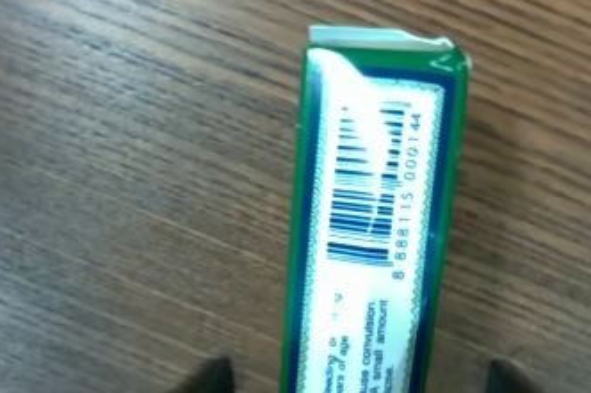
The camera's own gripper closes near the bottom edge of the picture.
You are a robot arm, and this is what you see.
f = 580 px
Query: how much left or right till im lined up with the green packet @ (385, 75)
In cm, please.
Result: right: 0.4
